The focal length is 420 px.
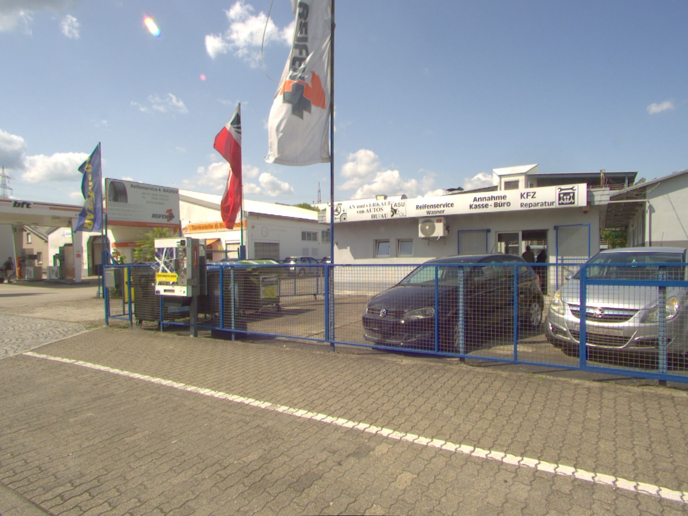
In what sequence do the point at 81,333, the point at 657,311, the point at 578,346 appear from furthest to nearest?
the point at 81,333, the point at 578,346, the point at 657,311

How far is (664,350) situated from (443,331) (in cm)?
229

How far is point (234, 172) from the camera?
1322 centimetres

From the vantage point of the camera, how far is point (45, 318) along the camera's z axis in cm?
1061

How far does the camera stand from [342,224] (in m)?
17.2

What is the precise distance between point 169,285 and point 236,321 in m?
1.46

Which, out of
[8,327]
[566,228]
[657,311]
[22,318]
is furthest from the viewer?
[566,228]

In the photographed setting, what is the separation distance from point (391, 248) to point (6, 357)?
11954 mm

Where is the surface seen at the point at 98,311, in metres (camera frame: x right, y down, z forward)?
(-7.21, 1.50, 12.42)

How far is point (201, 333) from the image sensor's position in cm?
866

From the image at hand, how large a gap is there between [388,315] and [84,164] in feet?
54.4

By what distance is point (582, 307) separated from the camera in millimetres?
5440

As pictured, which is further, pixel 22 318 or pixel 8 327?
pixel 22 318

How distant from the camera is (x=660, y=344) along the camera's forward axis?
13.7ft

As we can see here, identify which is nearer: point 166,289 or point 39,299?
point 166,289

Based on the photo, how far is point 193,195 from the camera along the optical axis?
3755 cm

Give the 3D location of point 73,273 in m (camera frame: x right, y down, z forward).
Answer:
(-18.50, 1.02, 28.97)

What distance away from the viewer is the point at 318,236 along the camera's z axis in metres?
37.5

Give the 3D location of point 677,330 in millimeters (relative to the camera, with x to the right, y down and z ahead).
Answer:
(3310, 692, 4146)

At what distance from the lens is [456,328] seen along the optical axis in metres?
5.27

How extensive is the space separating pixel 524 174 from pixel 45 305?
7304 centimetres

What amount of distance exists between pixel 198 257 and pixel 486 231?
9.89 metres
